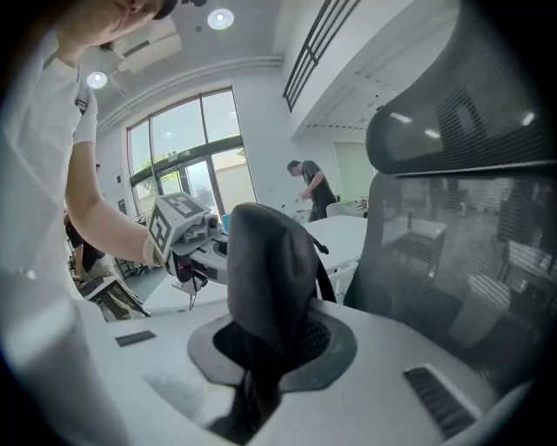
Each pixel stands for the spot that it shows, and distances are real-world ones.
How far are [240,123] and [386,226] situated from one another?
147.51 inches

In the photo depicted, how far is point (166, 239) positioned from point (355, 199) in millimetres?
4352

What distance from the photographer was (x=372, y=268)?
0.292m

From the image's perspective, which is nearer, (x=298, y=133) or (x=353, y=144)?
(x=298, y=133)

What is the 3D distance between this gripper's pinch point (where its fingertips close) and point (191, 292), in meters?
0.183

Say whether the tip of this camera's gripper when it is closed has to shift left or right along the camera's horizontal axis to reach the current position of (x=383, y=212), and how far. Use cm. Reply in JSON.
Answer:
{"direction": "right", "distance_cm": 26.4}

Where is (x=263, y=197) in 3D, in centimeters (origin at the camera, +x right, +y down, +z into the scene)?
(-37.7, -76.3, 317.2)

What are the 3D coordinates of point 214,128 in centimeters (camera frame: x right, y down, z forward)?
(-165.4, -258.1, 272.5)

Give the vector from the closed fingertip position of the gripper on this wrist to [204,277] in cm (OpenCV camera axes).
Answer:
(-11.1, 2.5, 8.1)

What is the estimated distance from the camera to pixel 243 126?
8.910 feet

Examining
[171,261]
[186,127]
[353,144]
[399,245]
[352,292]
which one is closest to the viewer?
[171,261]

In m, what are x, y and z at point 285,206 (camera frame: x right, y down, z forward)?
(0.183, -0.561, 3.270)

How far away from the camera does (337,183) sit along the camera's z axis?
3374 mm

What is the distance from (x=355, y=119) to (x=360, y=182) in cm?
180.5

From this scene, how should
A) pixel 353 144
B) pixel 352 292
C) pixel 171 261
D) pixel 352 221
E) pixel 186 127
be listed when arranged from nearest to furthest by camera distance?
pixel 171 261 → pixel 352 292 → pixel 352 221 → pixel 186 127 → pixel 353 144

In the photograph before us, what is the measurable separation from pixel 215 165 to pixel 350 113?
350.6cm

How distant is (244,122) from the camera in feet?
8.820

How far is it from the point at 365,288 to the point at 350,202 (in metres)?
3.186

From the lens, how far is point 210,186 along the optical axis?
3077 millimetres

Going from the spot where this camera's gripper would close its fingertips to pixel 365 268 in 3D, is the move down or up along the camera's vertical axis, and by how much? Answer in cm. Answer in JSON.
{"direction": "down", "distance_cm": 6.2}

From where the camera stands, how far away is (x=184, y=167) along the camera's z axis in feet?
9.252

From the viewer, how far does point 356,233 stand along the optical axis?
58.3 cm

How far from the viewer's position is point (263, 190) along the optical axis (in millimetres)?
3135

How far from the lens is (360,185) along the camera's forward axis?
356.9 centimetres

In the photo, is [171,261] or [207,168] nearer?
[171,261]

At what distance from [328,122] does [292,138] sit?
1.023 meters
